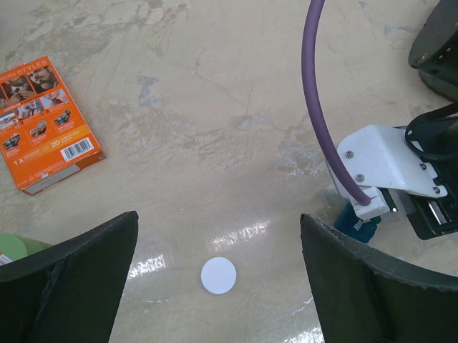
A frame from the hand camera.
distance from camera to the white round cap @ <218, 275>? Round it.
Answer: 12in
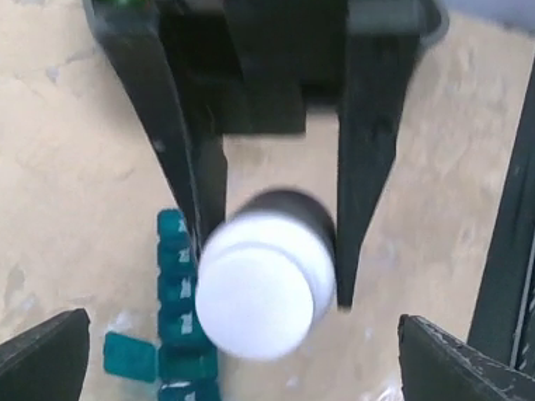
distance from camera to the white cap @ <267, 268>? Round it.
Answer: 7in
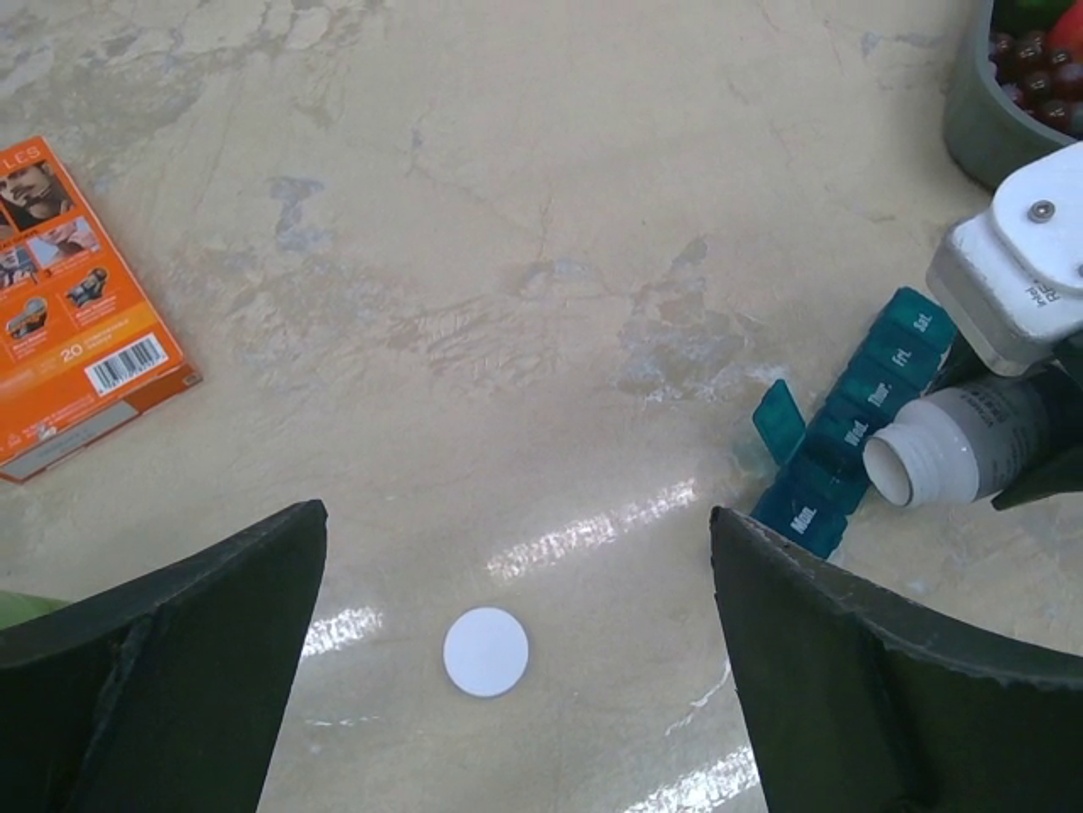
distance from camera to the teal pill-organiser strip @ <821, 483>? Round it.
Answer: 13in
